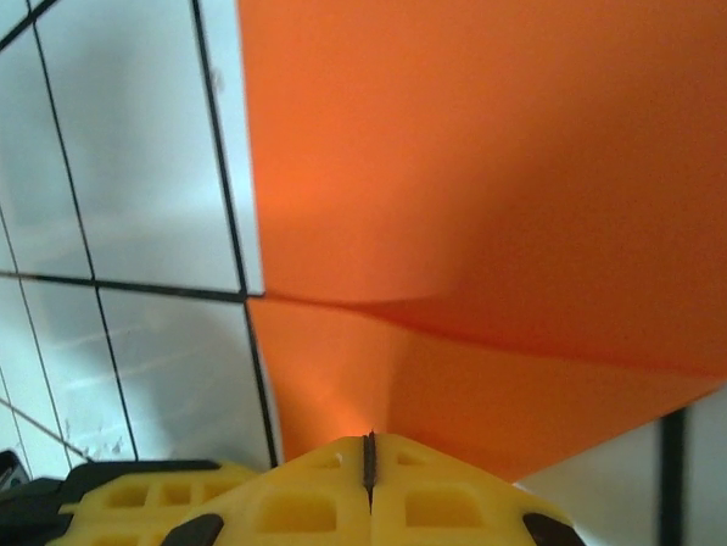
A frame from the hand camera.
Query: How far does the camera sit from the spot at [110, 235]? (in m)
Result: 0.176
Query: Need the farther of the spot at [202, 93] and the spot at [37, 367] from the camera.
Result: spot at [37, 367]
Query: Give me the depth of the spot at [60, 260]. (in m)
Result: 0.214
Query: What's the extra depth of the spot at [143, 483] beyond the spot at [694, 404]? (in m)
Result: 0.059
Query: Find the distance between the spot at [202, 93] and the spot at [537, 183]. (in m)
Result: 0.089
